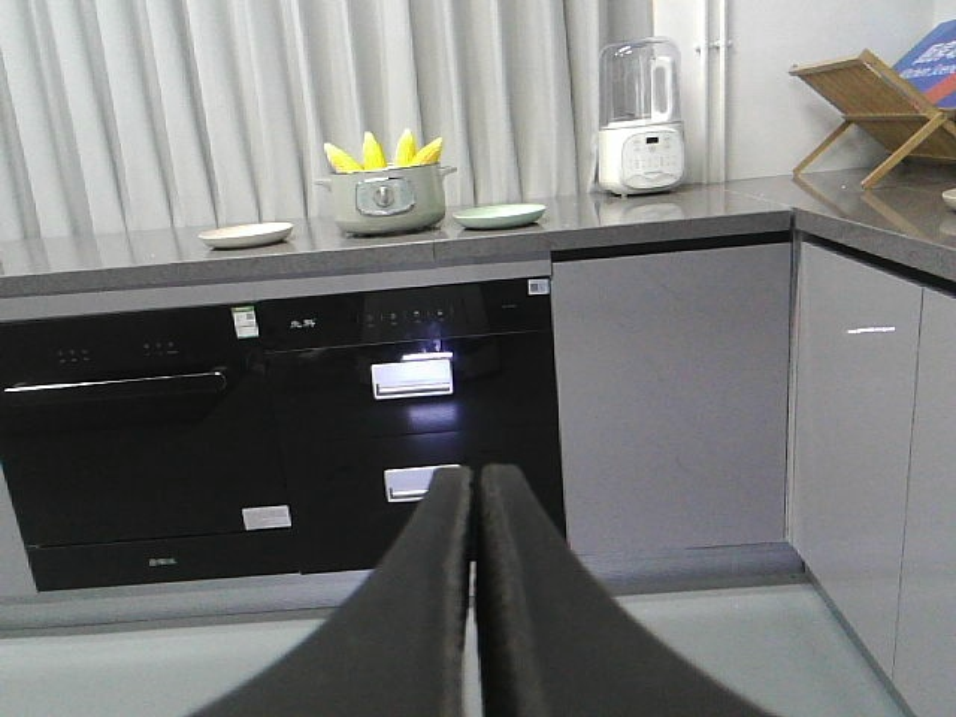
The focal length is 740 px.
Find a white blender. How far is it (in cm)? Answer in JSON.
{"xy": [640, 120], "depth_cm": 180.9}
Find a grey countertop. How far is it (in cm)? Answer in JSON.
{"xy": [657, 224], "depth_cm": 140.2}
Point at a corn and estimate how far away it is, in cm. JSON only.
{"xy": [371, 153], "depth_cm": 164.7}
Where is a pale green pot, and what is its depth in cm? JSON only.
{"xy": [386, 199], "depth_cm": 147.8}
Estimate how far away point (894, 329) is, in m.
1.071
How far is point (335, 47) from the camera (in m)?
1.929
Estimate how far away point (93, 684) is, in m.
1.499
